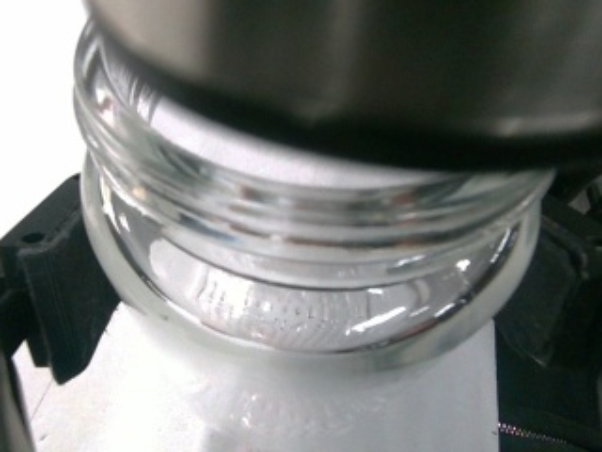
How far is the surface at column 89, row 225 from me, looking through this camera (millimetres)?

Close to 77 millimetres.

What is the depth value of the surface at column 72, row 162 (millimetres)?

235 millimetres, roughly.

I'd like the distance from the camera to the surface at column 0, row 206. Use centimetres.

21 centimetres or so.

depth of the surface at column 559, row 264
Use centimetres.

8 centimetres, roughly.

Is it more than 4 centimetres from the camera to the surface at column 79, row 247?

yes

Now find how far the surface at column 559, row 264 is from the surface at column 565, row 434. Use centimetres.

Just about 17 centimetres.

